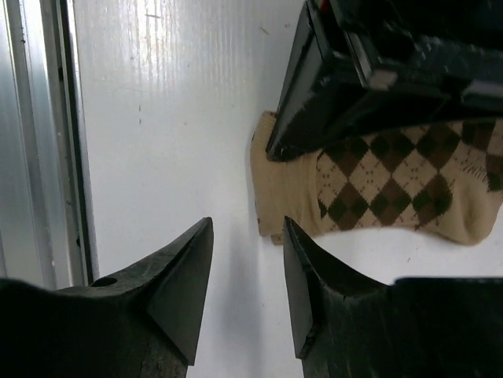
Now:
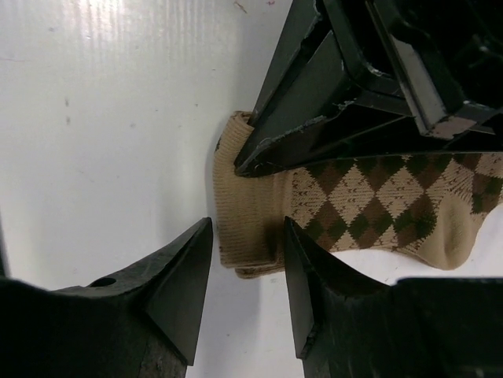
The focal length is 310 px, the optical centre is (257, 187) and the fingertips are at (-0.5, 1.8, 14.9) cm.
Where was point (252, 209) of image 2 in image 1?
[282, 189]
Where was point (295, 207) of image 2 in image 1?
[320, 188]
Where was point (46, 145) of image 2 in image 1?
[124, 140]
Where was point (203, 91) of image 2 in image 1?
[238, 95]
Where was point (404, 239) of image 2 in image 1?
[424, 217]
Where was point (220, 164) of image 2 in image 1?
[255, 151]
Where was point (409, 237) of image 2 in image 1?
[428, 215]
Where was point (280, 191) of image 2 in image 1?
[306, 174]
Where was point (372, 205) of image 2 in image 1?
[389, 186]
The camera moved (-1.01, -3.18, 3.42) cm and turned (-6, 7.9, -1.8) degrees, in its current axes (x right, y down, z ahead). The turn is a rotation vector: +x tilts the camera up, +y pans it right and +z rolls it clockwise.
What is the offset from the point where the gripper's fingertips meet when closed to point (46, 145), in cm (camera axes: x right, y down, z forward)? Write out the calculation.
Same point in image 1: (124, 140)
Lens distortion: small
Without the rotation = (124, 140) rotated by (6, -7.9, 1.8) degrees = (68, 96)
Shift in y = 96 - 145 = -49 px
Pixels from centre = 96 - 187 = -91 px
Depth = (focal length * move down - pixels from centre * move ahead) / shift = (310 * (-3.18) - (-91) * 3.42) / (-49) = (-985.8 - (-311.22)) / (-49) = -674.58 / (-49) = 13.8 cm
Right of the camera = (x - centre x) * depth / focal length = (46 - 257) * 13.8 / 310 = -9.4 cm
Down from the camera = (y - centre y) * depth / focal length = (145 - 187) * 13.8 / 310 = -1.9 cm
From the fingertips = (right, down, depth) - fingertips = (-9.4, -1.9, 13.8) - (-0.5, 1.8, 14.9) = (-8.9, -3.7, -1.1) cm
Would closing now pinch that exact spot? no
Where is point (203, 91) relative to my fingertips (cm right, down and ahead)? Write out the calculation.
Same point in image 1: (238, 95)
Lens distortion: small
Without the rotation = (238, 95) rotated by (6, -7.9, 1.8) degrees = (196, 55)
Shift in y = 55 - 91 = -36 px
Pixels from centre = 55 - 187 = -132 px
Depth = (focal length * move down - pixels from centre * move ahead) / shift = (310 * (-3.18) - (-132) * 3.42) / (-36) = (-985.8 - (-451.44)) / (-36) = -534.36 / (-36) = 14.8 cm
Right of the camera = (x - centre x) * depth / focal length = (203 - 257) * 14.8 / 310 = -2.6 cm
Down from the camera = (y - centre y) * depth / focal length = (91 - 187) * 14.8 / 310 = -4.6 cm
From the fingertips = (right, down, depth) - fingertips = (-2.6, -4.6, 14.8) - (-0.5, 1.8, 14.9) = (-2.1, -6.4, -0.1) cm
Would closing now pinch that exact spot? no
